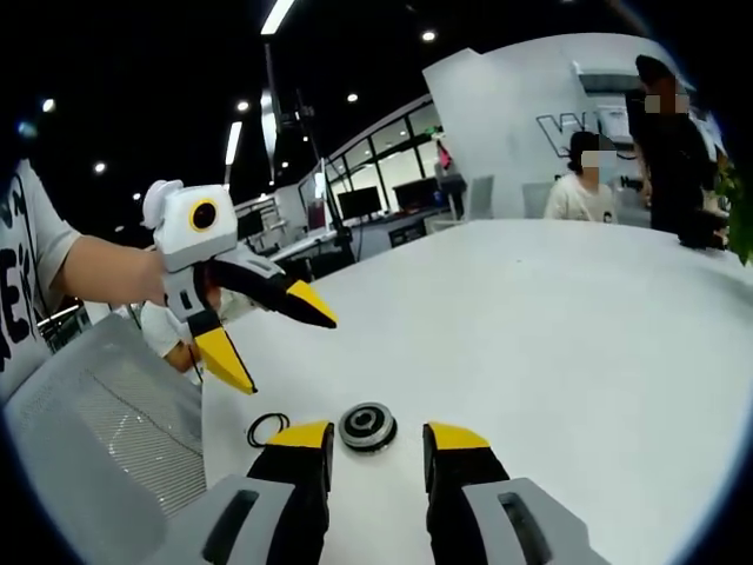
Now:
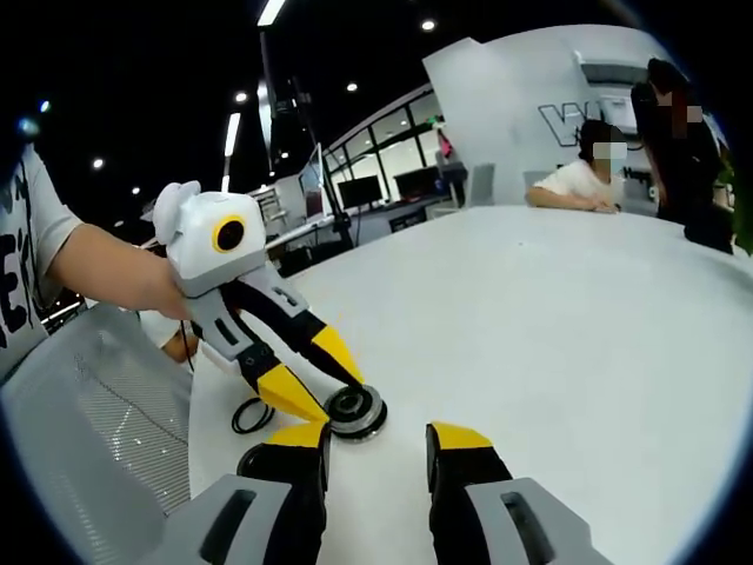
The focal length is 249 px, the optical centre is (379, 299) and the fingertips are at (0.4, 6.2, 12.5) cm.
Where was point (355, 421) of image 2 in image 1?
[369, 437]
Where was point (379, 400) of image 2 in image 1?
[390, 417]
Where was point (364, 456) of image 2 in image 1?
[375, 468]
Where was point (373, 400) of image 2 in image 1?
[385, 417]
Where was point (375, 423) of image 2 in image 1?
[387, 438]
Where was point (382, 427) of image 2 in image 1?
[392, 442]
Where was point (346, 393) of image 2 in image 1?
[360, 410]
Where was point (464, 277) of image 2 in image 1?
[465, 294]
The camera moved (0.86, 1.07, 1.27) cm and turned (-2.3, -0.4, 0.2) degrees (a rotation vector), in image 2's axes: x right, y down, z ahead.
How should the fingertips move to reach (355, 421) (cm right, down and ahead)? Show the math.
Match in image 1: (369, 437)
Lens distortion: large, but it has little effect on this depth
Corrected for the turn = (369, 437) rotated by (2.3, 0.4, -0.2) degrees = (371, 424)
Shift in x = 371 - 355 = 16 px
Pixels from centre = 371 - 379 = -8 px
Depth = (focal length * move right - pixels from centre * move ahead) / shift = (249 * 0.86 - (-8) * 1.27) / 16 = (214.14 - (-10.16)) / 16 = 224.3 / 16 = 14.0 cm
Right of the camera: about -1.4 cm
Down from the camera: about 7.5 cm
Offset = (right, down, depth) - fingertips = (-1.4, 7.5, 14.0) - (0.4, 6.2, 12.5) = (-1.8, 1.3, 1.5) cm
Between the fingers? maybe
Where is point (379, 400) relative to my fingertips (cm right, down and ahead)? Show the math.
Match in image 1: (390, 417)
Lens distortion: too large to triangulate
Depth by eye: about 15.4 cm
Right of the camera: about 0.0 cm
Down from the camera: about 6.6 cm
Offset = (right, down, depth) - fingertips = (0.0, 6.6, 15.4) - (0.4, 6.2, 12.5) = (-0.4, 0.4, 2.9) cm
Between the fingers? no
